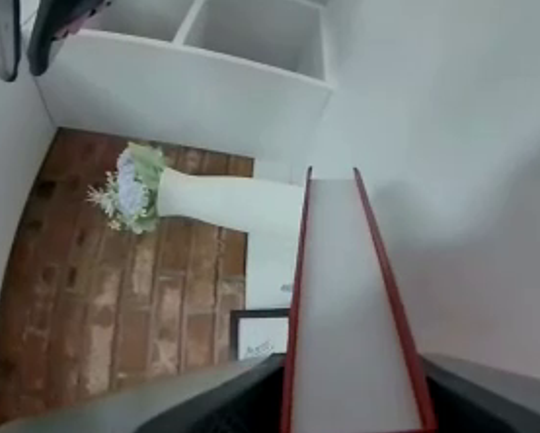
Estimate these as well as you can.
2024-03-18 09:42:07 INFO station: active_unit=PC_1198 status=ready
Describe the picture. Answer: A sideways view shows a red-edged, book-like object between dark gripper fingers, with a white vase of flowers, a framed item, brickwork and white shelving nearby.
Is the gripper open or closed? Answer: Closed around an object
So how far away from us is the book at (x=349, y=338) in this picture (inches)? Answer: 3.9
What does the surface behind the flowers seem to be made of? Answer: It seems to be made of reddish-brown brick.
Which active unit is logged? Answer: The active unit is PC_1198.
